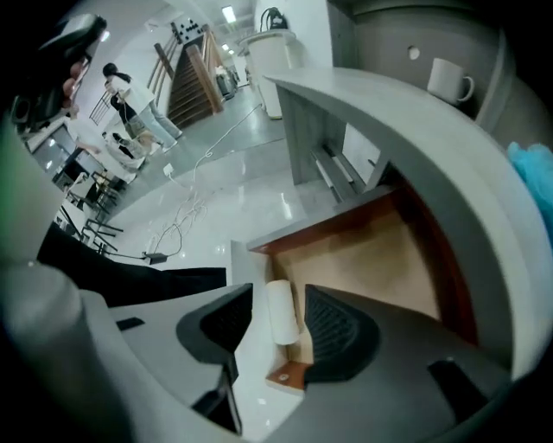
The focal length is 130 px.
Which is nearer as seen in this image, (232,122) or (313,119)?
(313,119)

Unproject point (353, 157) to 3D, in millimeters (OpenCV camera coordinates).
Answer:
(508, -435, 769)

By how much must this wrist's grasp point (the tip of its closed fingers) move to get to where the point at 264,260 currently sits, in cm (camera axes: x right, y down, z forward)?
(-1.6, 0.9, 9.0)

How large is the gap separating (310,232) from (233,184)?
1136 mm

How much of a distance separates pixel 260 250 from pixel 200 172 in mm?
1078

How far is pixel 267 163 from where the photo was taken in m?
1.011

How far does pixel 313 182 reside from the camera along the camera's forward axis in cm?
98.0

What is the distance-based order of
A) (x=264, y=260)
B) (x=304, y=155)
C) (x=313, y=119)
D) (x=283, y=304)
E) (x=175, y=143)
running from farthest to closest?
(x=175, y=143) → (x=304, y=155) → (x=313, y=119) → (x=264, y=260) → (x=283, y=304)

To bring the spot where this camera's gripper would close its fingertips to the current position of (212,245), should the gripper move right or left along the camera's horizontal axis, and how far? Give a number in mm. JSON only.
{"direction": "left", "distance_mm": 480}

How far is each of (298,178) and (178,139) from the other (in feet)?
6.755

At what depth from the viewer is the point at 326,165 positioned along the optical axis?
635 mm

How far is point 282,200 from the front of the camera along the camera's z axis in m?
0.957

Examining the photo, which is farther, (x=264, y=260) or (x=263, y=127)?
(x=263, y=127)

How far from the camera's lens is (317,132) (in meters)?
0.635

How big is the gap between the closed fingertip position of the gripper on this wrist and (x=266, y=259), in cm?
9.6

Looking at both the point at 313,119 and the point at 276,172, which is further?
the point at 276,172

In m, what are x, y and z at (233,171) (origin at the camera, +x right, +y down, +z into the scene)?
(-0.381, -0.408, 1.017)

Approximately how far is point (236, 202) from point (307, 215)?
574mm

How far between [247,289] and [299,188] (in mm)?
958

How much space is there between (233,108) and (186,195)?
1.783 meters

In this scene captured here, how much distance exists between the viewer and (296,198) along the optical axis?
94.2cm

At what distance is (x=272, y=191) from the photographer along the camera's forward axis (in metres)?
1.015

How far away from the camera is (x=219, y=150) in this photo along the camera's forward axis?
94.9 centimetres

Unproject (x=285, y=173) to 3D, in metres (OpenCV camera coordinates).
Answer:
(0.053, -0.407, 1.085)

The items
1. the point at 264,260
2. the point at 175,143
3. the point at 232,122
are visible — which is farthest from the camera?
the point at 175,143

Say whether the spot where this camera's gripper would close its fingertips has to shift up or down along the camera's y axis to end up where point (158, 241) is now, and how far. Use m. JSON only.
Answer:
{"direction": "down", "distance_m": 0.149}

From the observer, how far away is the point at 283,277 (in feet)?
0.633
